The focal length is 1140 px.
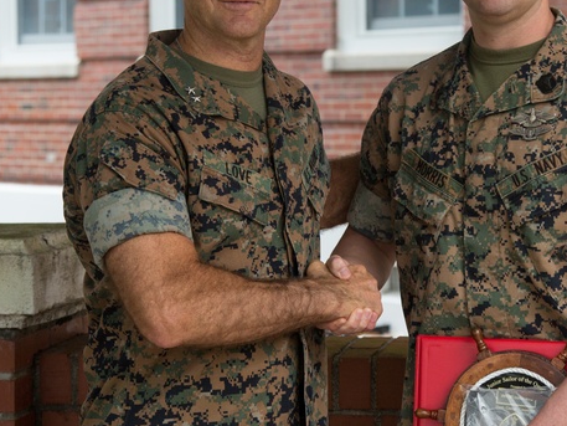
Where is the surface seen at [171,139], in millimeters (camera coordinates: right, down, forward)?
(-198, -131, 2045)

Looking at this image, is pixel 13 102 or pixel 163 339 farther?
pixel 13 102

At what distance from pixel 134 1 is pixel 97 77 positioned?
2.67 feet

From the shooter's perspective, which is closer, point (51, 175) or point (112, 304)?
point (112, 304)

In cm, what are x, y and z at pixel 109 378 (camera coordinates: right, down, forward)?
(-31, 30, 208)

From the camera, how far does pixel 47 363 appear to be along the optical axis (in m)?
2.51

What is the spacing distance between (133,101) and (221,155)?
184 mm

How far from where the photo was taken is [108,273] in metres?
1.97

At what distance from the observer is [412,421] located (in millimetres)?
2082

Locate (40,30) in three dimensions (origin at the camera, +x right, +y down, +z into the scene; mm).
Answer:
(-2385, -1799, 11410)

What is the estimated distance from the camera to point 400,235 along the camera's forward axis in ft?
7.14

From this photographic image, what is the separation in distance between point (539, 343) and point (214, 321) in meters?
0.56

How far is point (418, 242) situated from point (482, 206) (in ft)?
0.49

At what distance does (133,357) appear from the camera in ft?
6.77

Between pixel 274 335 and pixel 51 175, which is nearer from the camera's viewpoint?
pixel 274 335

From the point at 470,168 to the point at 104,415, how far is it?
79cm

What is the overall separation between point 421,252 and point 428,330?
0.15 meters

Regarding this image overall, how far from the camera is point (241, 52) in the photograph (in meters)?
2.17

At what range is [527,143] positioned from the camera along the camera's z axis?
6.61ft

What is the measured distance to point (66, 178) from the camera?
2.11 metres

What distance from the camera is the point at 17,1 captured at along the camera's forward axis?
37.9 feet
